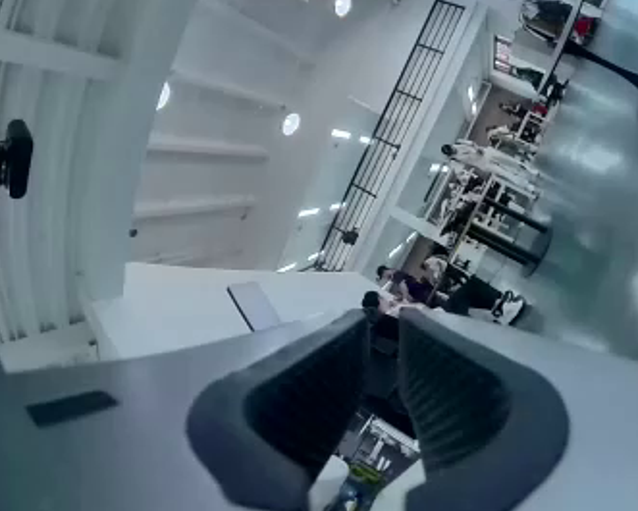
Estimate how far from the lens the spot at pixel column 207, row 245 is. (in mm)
8275
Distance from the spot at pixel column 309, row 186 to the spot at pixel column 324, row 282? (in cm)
358.6
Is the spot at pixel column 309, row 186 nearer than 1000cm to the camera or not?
yes
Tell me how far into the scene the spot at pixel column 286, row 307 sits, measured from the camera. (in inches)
153.2
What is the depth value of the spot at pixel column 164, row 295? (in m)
3.109
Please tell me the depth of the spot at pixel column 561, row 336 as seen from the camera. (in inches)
52.2
